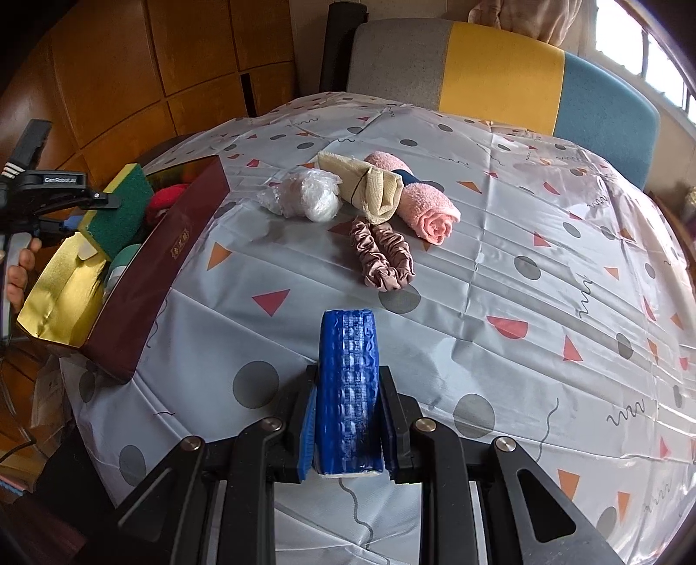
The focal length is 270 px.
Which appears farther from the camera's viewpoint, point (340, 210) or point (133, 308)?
point (340, 210)

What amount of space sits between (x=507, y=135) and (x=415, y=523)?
29.23 inches

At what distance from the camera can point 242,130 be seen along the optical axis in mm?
511

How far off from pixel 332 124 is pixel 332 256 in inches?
15.15

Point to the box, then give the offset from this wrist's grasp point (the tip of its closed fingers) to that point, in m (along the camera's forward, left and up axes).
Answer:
(152, 260), offset (0.048, 0.162, 0.073)

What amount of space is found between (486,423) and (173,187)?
0.39 meters

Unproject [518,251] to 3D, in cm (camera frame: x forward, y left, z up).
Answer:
(22.0, -16.9, 5.1)

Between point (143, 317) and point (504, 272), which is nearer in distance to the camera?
point (143, 317)

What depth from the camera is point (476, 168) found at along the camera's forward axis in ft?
1.11

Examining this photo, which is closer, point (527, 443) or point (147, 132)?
point (527, 443)

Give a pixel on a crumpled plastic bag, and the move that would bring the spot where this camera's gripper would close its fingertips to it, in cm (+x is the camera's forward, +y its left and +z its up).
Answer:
[304, 195], offset (8.0, 3.6, 12.7)

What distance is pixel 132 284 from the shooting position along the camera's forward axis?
15.6 cm

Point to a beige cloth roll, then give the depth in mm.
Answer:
(366,186), 213 mm

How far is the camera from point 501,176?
0.33 metres

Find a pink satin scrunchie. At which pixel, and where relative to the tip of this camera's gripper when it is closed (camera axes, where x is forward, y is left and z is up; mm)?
(382, 256), offset (67, -26, 72)

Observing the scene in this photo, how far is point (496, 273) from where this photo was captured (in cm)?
20.4

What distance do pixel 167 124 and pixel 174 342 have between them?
1.05m

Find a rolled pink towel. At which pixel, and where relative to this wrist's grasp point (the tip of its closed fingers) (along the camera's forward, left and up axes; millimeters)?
(426, 207), offset (70, -64, 114)

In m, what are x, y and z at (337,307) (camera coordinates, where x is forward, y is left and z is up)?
(0.186, 0.006, -0.003)

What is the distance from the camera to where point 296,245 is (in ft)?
0.74

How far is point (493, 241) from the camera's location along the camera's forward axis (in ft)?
0.75

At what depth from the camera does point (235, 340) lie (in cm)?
17.1

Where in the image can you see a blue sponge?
(348,382)
